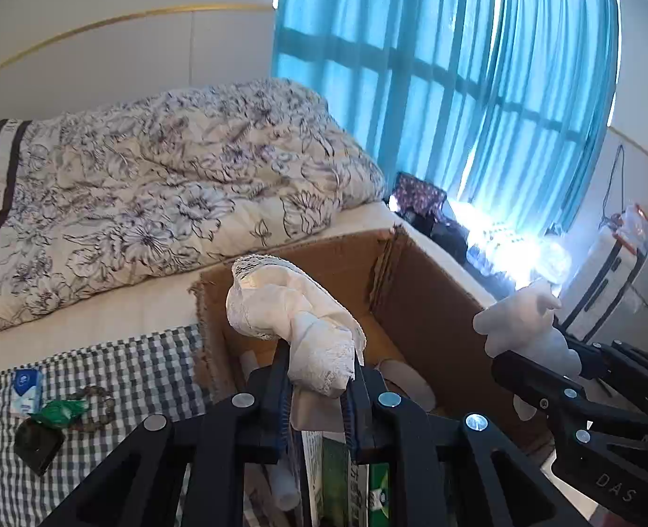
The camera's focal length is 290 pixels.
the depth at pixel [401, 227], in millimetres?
I'd estimate 314 millimetres.
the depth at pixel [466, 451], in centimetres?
It's 5.7 centimetres away.
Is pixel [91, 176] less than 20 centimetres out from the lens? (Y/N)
N
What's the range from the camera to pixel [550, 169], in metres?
Maybe 1.429 metres.
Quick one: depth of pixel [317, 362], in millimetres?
90 millimetres or so.
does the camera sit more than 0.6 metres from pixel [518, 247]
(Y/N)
Y
